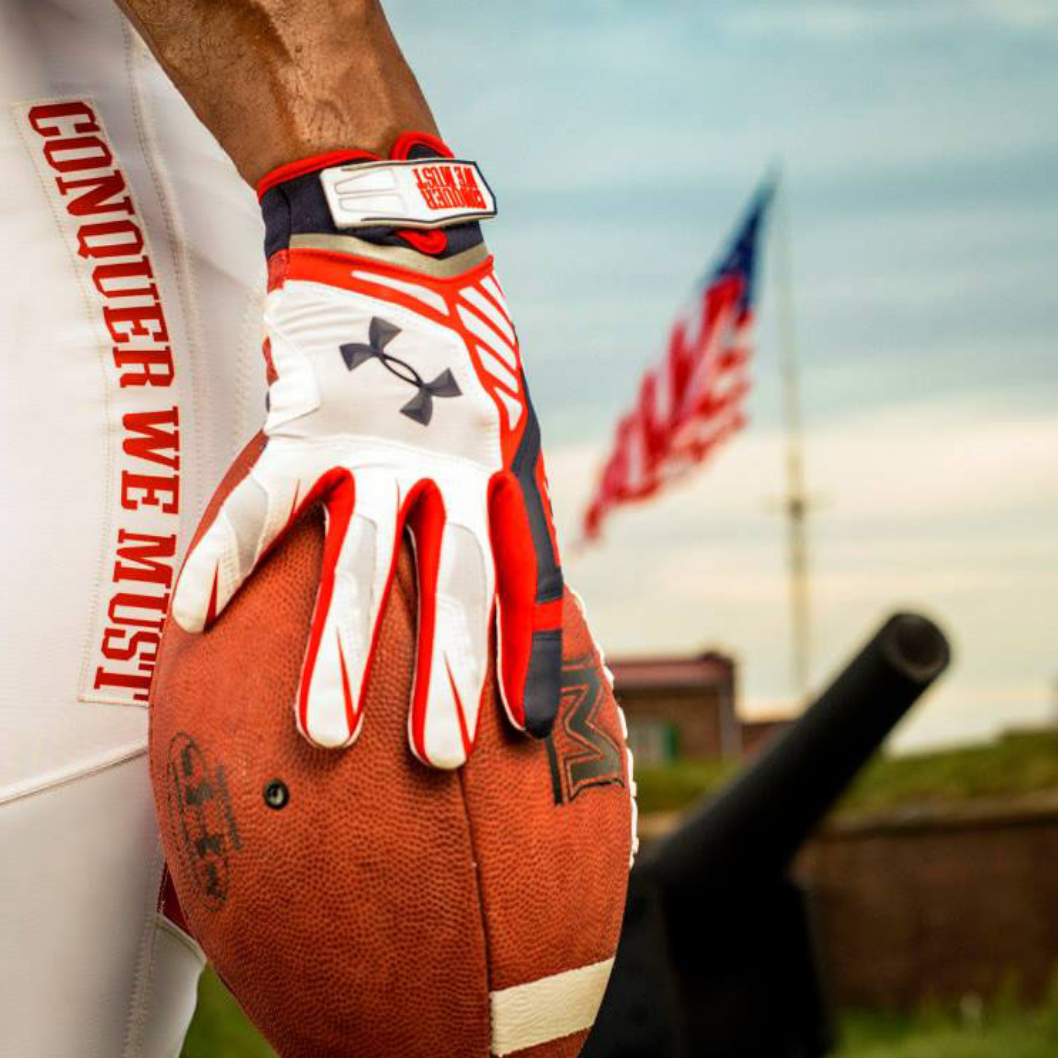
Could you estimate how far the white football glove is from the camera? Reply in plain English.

Around 906 millimeters.

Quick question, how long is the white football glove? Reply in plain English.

It comes to about 212 millimeters.

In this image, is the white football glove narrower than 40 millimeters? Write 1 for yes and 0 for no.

0

